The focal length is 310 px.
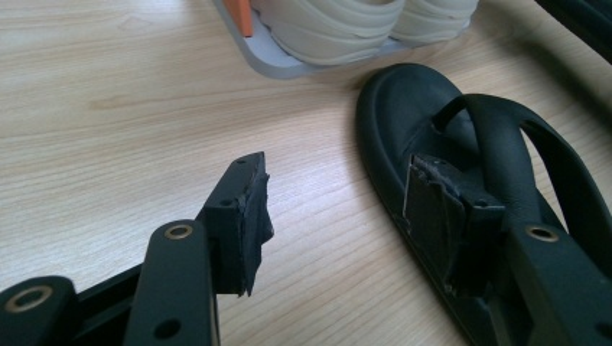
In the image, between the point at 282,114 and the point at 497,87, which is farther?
the point at 497,87

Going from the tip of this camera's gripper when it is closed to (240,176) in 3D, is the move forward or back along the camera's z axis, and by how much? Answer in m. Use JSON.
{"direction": "back", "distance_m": 0.024}

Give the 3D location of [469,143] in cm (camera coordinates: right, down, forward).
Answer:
(11.8, -2.1, 22.3)

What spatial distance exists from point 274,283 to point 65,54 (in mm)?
179

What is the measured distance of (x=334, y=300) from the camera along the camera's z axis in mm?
166

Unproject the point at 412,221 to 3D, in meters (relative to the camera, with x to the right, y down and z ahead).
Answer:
(0.035, 0.016, 0.101)

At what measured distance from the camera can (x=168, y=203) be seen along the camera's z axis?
16.2cm

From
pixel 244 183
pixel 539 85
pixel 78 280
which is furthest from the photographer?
pixel 539 85

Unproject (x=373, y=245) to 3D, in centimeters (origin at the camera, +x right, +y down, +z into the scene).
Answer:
(4.1, 4.4, 18.7)

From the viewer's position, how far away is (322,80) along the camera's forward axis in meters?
0.23

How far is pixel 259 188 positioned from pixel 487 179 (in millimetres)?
138

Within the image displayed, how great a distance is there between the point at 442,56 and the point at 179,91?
0.779ft

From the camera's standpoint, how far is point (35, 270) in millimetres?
134

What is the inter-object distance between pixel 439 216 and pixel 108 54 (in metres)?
0.21

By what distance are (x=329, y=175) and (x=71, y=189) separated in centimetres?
13.9

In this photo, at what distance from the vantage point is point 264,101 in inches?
8.23

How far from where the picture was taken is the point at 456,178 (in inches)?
3.42

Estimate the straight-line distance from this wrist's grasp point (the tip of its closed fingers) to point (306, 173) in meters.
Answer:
0.08

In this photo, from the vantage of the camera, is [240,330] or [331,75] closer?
[240,330]

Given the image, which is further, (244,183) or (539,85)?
(539,85)

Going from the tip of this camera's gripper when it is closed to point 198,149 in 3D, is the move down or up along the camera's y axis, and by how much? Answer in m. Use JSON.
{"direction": "up", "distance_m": 0.020}

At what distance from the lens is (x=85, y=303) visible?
0.199 ft

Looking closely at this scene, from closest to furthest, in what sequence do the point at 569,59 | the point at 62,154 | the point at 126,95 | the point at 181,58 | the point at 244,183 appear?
the point at 244,183 < the point at 62,154 < the point at 126,95 < the point at 181,58 < the point at 569,59

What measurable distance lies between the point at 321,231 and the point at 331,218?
1.1 centimetres

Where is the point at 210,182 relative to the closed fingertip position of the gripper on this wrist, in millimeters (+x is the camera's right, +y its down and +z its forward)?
(-63, -1, 62)

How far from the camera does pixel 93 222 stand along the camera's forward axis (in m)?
0.15

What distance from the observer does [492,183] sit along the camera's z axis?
0.17 meters
